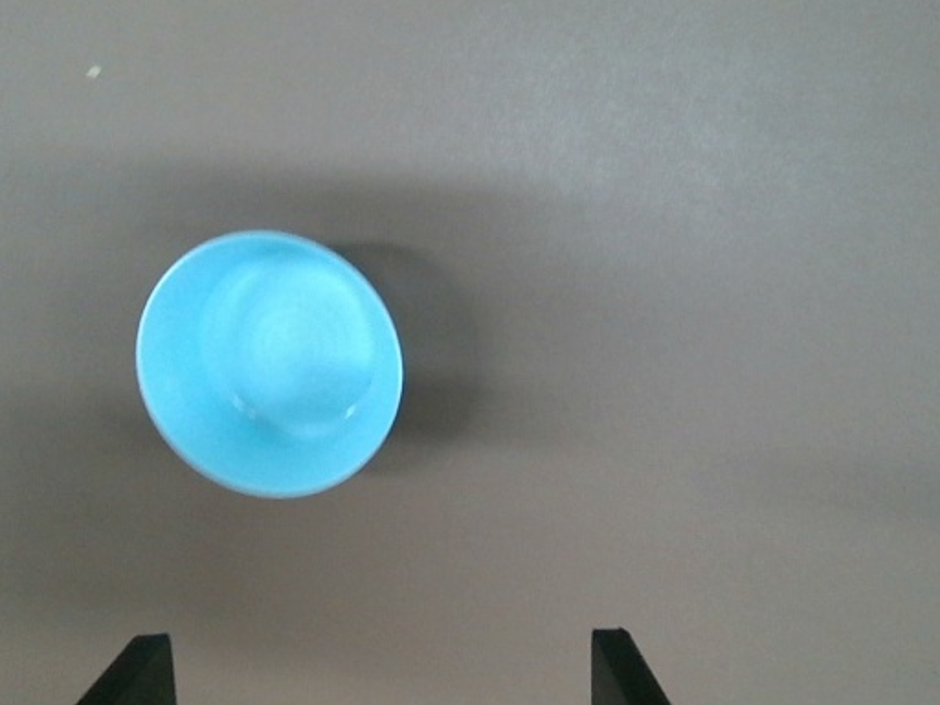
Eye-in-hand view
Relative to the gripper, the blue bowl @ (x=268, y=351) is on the left.
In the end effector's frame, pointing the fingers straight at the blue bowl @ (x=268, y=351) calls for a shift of 2.7 inches to the left and 2.1 inches up.
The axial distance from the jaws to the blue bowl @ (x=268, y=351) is 8.1 inches.
